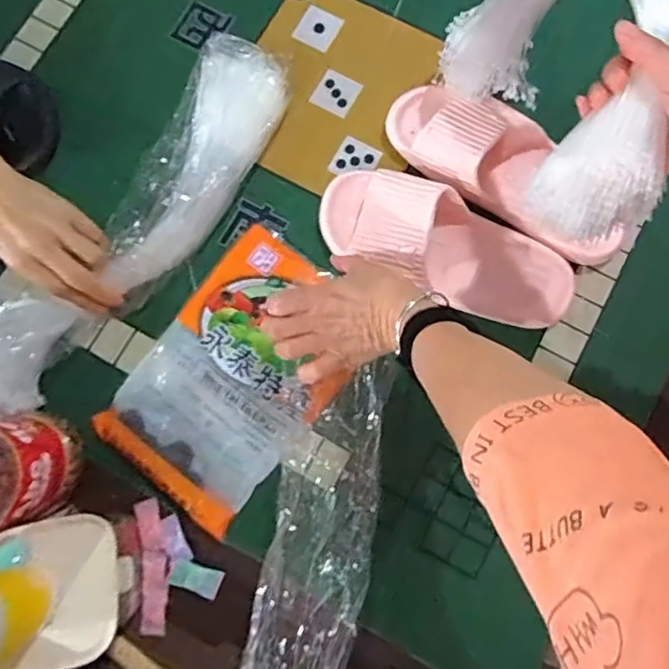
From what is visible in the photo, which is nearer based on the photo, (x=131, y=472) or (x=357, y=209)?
(x=357, y=209)

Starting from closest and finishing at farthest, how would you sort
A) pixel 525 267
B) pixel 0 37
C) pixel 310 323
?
pixel 310 323 → pixel 525 267 → pixel 0 37

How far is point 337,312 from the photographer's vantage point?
1.575 ft

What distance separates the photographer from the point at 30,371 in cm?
61.8

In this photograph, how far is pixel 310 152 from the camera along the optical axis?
2.015ft

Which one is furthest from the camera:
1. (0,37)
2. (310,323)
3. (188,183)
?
(0,37)

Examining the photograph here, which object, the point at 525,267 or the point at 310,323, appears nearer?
the point at 310,323

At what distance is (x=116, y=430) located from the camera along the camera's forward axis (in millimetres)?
617

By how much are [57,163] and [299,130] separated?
0.290 m

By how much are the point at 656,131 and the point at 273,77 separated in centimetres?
40.6

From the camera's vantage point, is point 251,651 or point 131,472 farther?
point 131,472

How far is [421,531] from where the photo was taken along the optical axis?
1.875ft

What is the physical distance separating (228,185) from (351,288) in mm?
203

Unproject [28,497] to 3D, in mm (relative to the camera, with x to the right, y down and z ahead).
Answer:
(-244, 126, 587)

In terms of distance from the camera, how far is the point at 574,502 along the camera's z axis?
0.751ft

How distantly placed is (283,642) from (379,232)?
347mm

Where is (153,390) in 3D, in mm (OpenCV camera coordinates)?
(-162, 43, 620)

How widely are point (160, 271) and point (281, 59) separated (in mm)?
255

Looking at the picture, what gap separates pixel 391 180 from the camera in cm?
53.9

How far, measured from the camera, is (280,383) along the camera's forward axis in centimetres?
59.4

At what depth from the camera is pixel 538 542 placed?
9.30 inches

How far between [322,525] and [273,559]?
1.83 inches

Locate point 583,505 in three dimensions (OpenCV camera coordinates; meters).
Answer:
(0.098, 0.065, 0.225)
